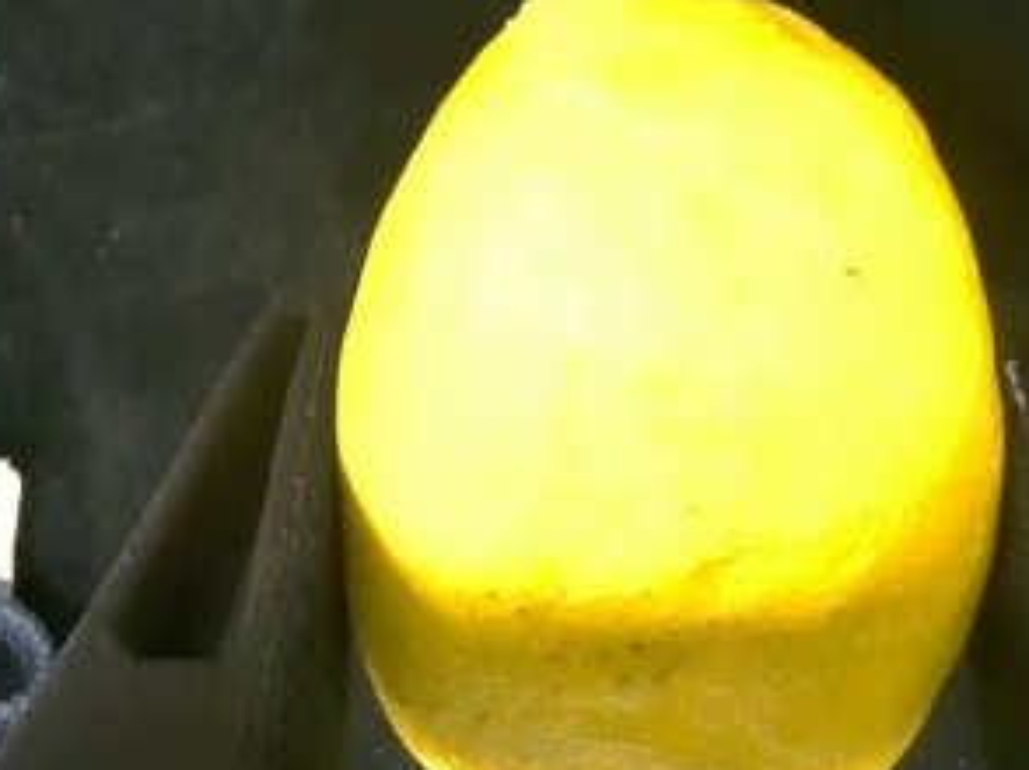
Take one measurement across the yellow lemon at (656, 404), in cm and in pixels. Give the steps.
Physical size ≈ 5.9 cm
Edge pixels: (341, 404), (999, 404)
Size in pixels = 999 - 341 = 658 px
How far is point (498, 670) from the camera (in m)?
0.101
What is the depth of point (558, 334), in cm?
9.1
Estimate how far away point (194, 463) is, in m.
0.106
